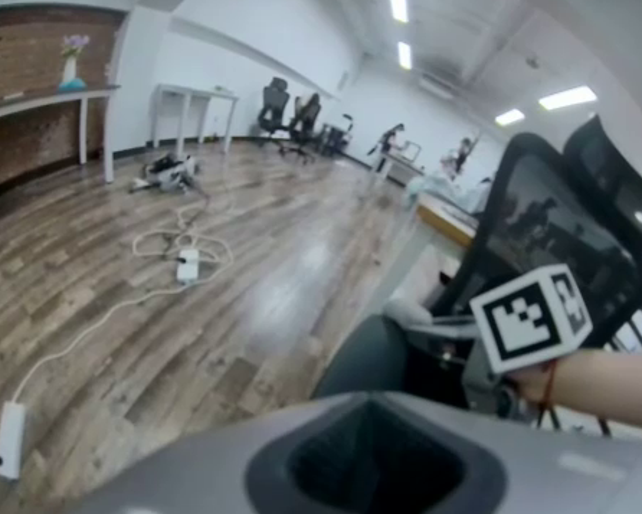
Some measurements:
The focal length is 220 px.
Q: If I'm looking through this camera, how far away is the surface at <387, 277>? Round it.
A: Maybe 54 cm.
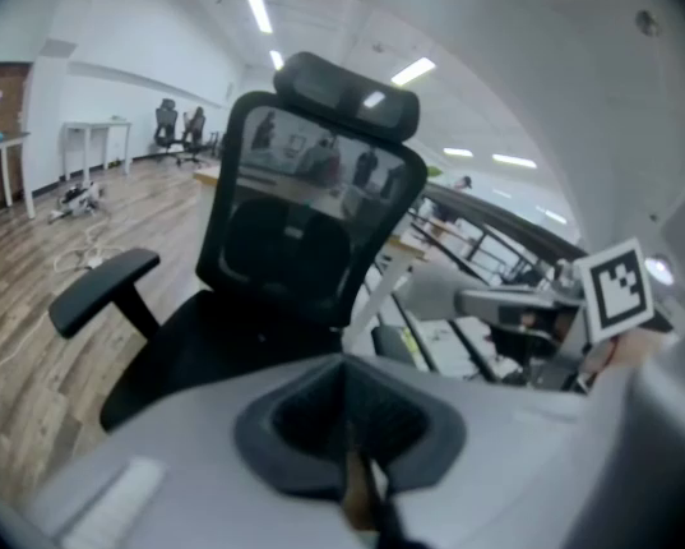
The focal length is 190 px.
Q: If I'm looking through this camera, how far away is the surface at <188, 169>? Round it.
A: Maybe 261 cm.
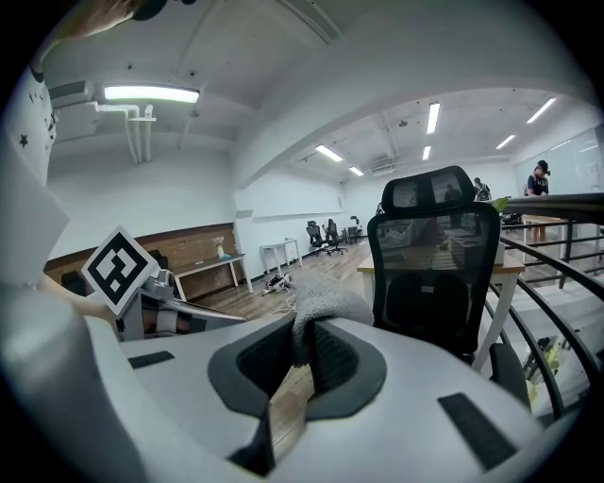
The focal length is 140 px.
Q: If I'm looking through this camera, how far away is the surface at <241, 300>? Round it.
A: Maybe 222 cm.
